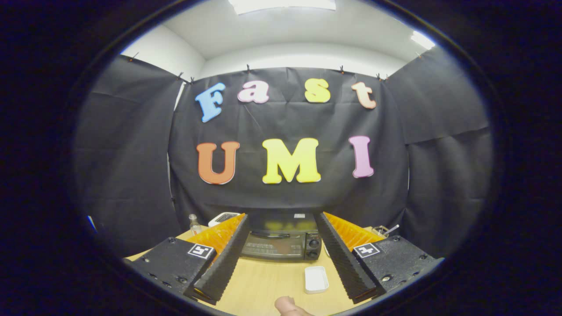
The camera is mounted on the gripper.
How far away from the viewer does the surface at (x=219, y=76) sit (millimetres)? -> Roughly 912 millimetres
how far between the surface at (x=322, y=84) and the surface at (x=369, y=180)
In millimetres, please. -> Roughly 867 millimetres
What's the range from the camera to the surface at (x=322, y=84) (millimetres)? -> Roughly 912 millimetres
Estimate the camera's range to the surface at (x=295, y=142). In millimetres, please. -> Roughly 857 millimetres
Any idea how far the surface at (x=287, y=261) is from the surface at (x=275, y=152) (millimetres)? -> Roughly 685 millimetres
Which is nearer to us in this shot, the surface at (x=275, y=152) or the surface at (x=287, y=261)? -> The surface at (x=287, y=261)
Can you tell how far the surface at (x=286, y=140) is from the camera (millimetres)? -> Roughly 861 millimetres
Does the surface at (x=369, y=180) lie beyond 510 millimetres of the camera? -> Yes
